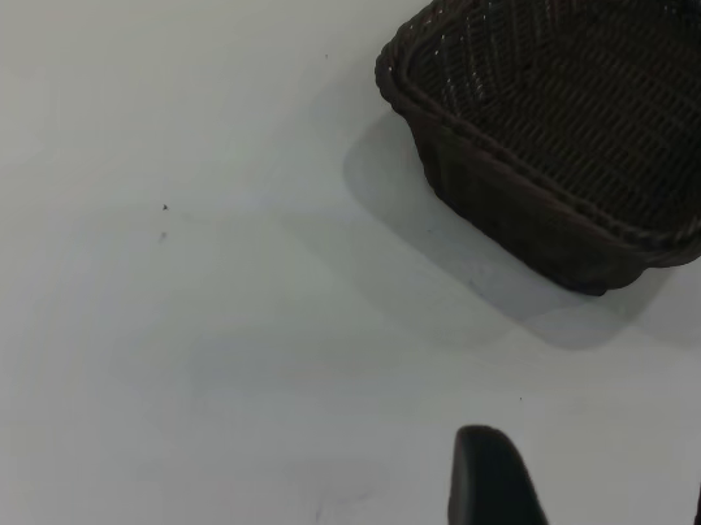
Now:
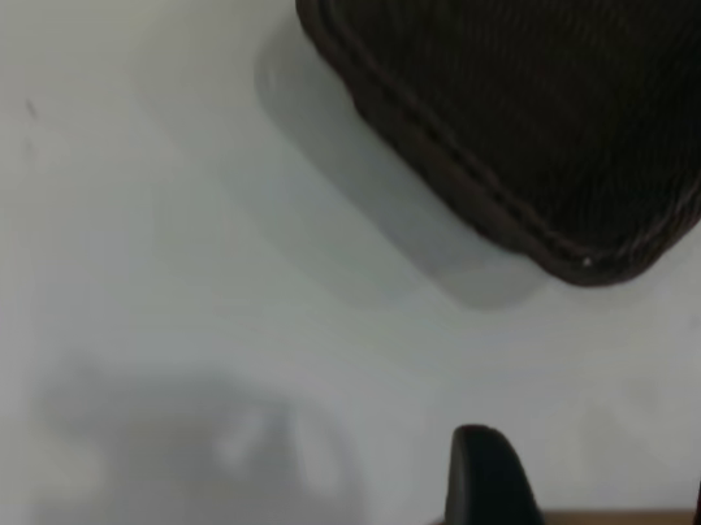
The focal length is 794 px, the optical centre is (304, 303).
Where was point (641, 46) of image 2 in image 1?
[676, 124]
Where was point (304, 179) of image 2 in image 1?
[392, 247]
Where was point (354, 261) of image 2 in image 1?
[442, 310]
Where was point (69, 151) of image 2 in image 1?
[192, 235]
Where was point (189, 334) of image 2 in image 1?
[297, 376]
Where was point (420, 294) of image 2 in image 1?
[508, 335]
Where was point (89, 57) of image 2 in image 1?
[208, 168]
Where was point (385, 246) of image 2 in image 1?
[470, 296]
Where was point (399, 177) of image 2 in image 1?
[476, 241]
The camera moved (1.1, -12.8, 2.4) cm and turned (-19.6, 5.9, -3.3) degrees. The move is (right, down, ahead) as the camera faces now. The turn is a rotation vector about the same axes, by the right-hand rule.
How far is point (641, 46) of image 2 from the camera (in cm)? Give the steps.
Match in image 1: (676, 124)
Lens distortion: small
Without the rotation = (676, 124) rotated by (19.6, -5.9, 3.3) degrees = (644, -159)
Parallax in y = -159 - 46 = -205 px
Pixels from centre = -159 - 303 = -462 px
Depth = (focal length * move down - pixels from centre * move ahead) / parallax = (794 * (-12.8) - (-462) * 2.4) / (-205) = (-10163.2 - (-1108.8)) / (-205) = -9054.4 / (-205) = 44.2 cm
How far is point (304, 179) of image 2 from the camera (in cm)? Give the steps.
Match in image 1: (392, 247)
Lens distortion: small
Without the rotation = (392, 247) rotated by (19.6, -5.9, 3.3) degrees = (325, -40)
Parallax in y = -40 - 179 = -219 px
Pixels from centre = -40 - 303 = -343 px
Depth = (focal length * move down - pixels from centre * move ahead) / parallax = (794 * (-12.8) - (-343) * 2.4) / (-219) = (-10163.2 - (-823.2)) / (-219) = -9340 / (-219) = 42.6 cm
